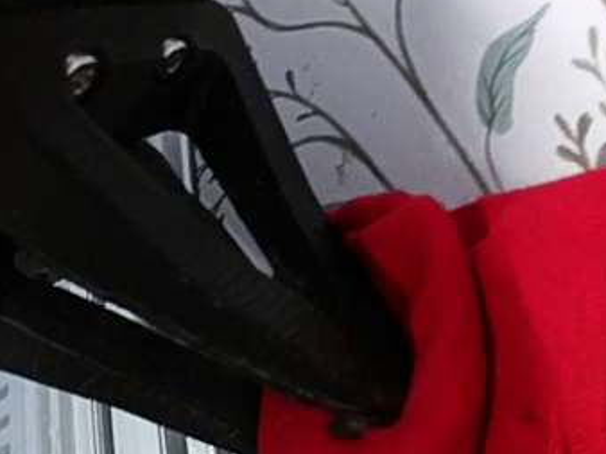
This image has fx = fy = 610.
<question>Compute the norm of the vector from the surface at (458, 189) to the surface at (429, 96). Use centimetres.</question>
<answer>around 2.2 cm</answer>
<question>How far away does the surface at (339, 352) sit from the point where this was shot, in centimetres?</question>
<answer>around 8.0 cm</answer>
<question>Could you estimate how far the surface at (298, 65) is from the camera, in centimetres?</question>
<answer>around 14.8 cm</answer>
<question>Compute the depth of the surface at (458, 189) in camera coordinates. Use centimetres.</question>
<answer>around 10.9 cm</answer>
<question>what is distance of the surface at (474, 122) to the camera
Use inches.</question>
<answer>around 4.4 in</answer>
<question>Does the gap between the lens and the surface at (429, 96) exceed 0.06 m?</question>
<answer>yes</answer>
